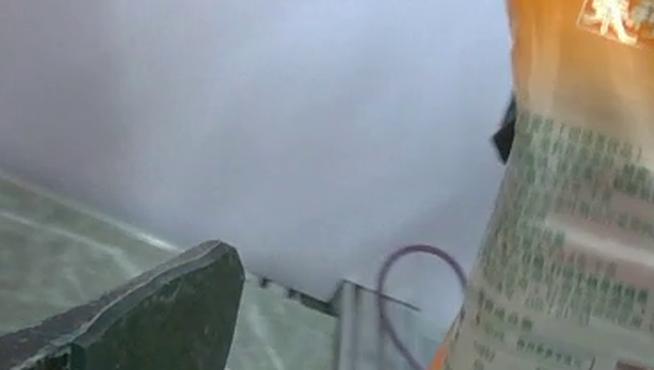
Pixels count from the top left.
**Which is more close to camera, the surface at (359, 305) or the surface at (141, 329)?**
The surface at (141, 329)

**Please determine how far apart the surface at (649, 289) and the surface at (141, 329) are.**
Roughly 7.3 cm

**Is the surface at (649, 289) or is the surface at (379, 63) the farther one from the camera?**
The surface at (379, 63)

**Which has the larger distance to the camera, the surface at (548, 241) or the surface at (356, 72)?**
The surface at (356, 72)

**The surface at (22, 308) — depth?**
Roughly 62.2 cm

